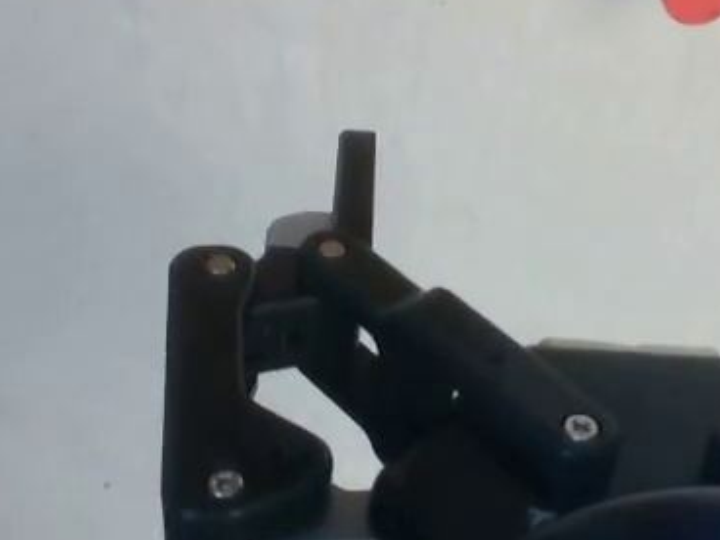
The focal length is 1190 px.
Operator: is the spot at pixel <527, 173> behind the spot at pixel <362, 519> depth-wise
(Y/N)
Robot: Y
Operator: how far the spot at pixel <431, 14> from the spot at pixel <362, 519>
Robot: Roughly 38.6 centimetres in a straight line.
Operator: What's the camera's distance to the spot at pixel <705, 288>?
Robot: Estimated at 60.7 centimetres.
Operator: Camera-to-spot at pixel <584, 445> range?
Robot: It's 13.2 centimetres away.
